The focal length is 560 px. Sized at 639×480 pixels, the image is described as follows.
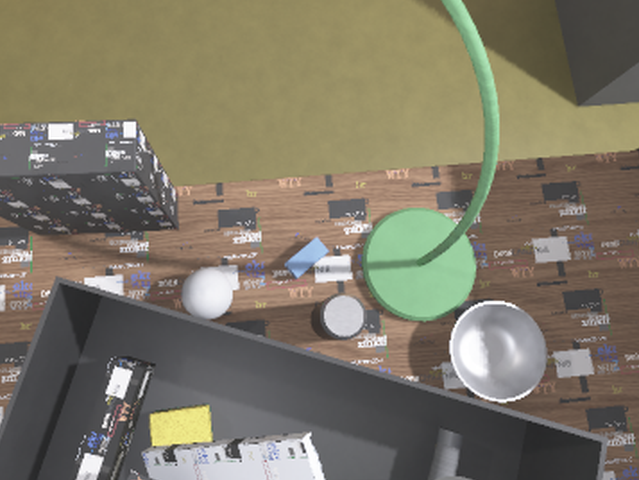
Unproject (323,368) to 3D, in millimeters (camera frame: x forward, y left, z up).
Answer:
(758, -4, -169)

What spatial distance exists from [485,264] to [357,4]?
1.32 metres

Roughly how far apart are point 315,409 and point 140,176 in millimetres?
397

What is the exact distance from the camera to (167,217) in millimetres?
693

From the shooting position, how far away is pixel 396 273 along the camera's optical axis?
2.545 feet

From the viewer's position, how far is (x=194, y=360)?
2.435 ft

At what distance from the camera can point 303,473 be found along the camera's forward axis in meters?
0.52

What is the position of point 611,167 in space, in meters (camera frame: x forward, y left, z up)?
(0.855, -0.428, 0.108)

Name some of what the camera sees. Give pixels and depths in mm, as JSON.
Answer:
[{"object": "can", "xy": [339, 317], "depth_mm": 641}, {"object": "ball", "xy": [206, 294], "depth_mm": 696}]

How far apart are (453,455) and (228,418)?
0.929ft

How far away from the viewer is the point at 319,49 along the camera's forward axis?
1806 millimetres

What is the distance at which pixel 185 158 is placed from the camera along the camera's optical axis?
1697 millimetres

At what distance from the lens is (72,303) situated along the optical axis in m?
0.64

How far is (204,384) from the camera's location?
73.9 centimetres
